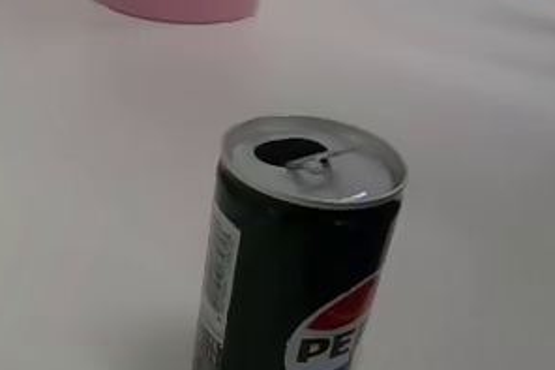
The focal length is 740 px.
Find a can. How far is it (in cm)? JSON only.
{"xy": [300, 235], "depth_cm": 18.9}
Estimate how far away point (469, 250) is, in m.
0.36
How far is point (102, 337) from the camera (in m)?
0.28
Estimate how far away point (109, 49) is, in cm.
55.5
